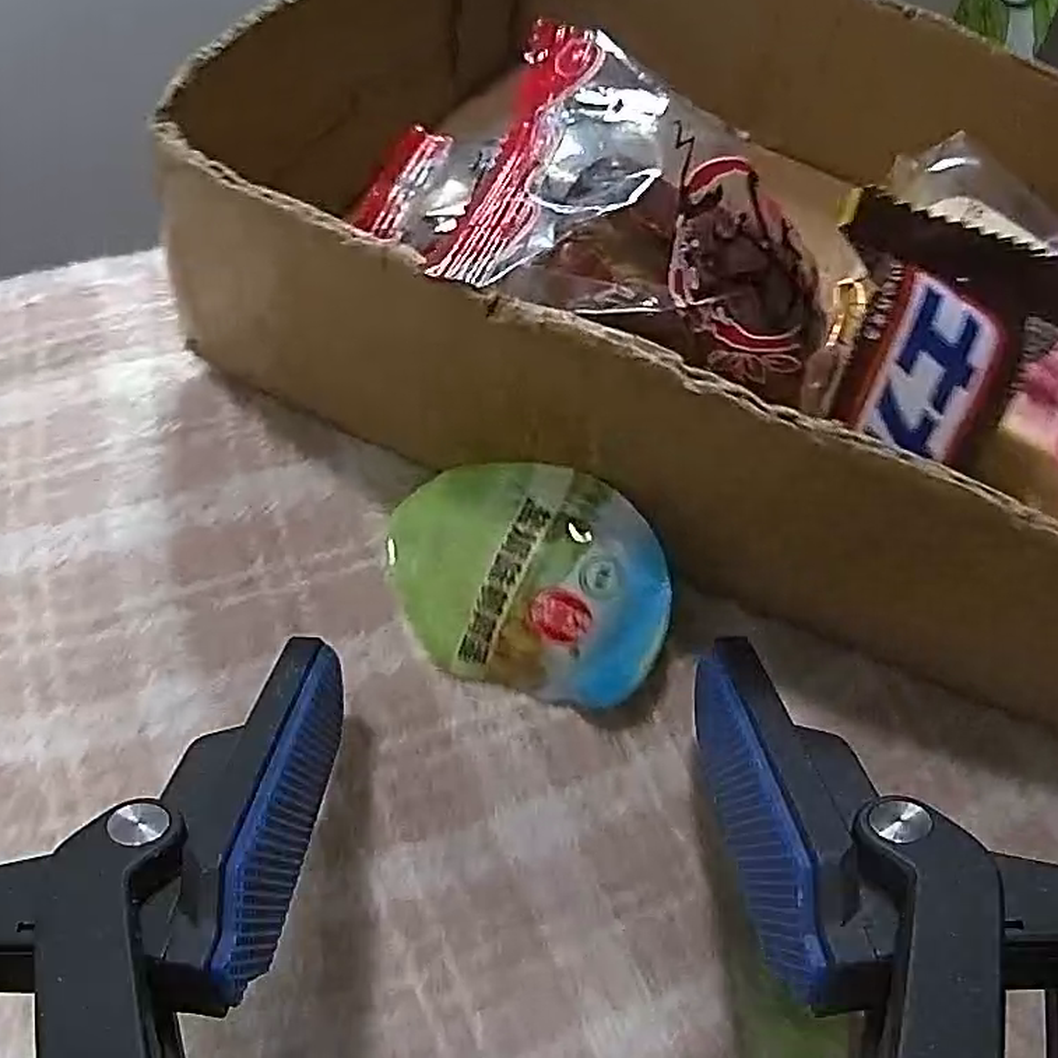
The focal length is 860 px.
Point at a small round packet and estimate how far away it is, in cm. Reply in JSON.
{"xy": [531, 576], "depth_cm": 13.7}
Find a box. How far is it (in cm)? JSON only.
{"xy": [780, 512], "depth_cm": 12.2}
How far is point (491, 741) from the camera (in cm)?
13.7
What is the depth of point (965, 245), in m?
0.117
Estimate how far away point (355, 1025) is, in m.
0.106
